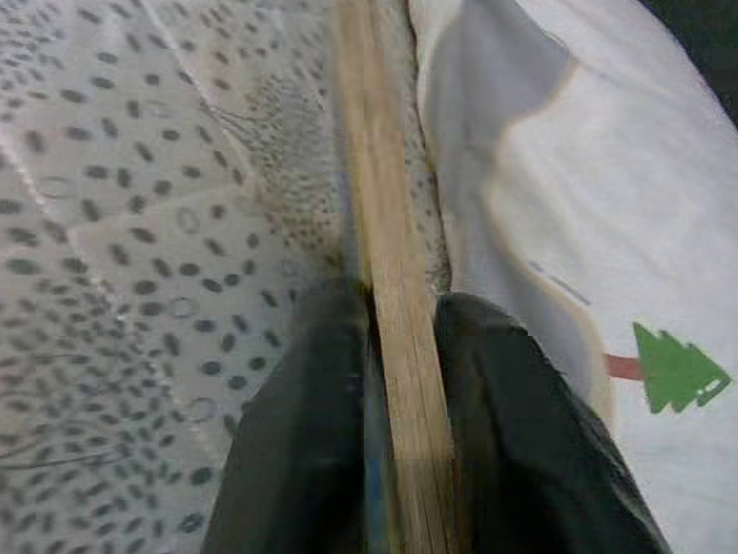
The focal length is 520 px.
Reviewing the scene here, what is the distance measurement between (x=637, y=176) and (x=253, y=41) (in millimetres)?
206

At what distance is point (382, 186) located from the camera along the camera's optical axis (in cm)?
9.7

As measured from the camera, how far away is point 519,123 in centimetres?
31.5

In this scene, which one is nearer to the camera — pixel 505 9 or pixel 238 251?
pixel 238 251

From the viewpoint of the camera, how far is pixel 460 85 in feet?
1.263

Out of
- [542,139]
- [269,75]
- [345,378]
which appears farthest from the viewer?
[542,139]

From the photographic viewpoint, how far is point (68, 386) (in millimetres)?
133

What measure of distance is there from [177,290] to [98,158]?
1.90 inches

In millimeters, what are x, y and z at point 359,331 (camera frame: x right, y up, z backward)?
(-1, -8, -75)

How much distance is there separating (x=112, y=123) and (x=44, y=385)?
0.088m

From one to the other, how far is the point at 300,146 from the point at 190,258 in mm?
94

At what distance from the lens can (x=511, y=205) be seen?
306 mm

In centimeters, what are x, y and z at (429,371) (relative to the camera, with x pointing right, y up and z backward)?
(0.9, -1.4, -7.9)

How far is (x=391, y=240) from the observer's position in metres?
0.092

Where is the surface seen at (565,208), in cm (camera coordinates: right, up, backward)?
(10.4, 3.6, -27.2)

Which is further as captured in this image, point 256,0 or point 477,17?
point 477,17

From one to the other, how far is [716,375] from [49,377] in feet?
0.813

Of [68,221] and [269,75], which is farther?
[269,75]

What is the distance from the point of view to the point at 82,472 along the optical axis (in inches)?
5.05

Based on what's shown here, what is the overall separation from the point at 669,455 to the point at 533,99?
8.24 inches

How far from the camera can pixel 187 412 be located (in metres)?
0.153

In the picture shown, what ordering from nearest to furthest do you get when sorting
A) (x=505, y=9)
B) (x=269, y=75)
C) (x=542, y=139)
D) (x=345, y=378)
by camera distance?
(x=345, y=378)
(x=269, y=75)
(x=542, y=139)
(x=505, y=9)

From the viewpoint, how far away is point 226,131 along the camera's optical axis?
20.9cm
